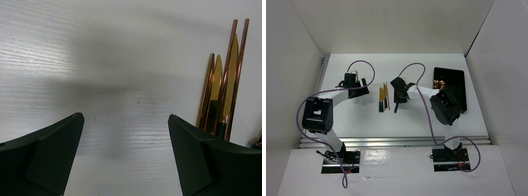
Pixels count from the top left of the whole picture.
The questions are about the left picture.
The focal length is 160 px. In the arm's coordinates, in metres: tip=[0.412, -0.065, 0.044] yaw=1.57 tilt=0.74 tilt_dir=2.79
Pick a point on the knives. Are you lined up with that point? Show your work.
Knives: pixel (229, 92)
Where the gripper would land, going straight down: (117, 109)
Offset right in the image ≈ 0.154 m
Offset up in the image ≈ 0.014 m
Image right, in the arm's axes = (cos(yaw), sin(yaw)) = (cos(1.57), sin(1.57)) = (0.001, 1.000)
Image up, in the arm's axes = (-sin(yaw), cos(yaw)) = (-1.000, 0.001)
Move = offset right * image right + offset up * image up = 0.154 * (0.001, 1.000) + 0.014 * (-1.000, 0.001) = (-0.014, 0.154) m
Goal = tip + move = (0.412, -0.065) + (-0.014, 0.154) = (0.398, 0.089) m
Length of the move = sqrt((-0.014)^2 + 0.154^2) = 0.155 m
Lined up (within 0.02 m)? 0.155 >= 0.02, so no
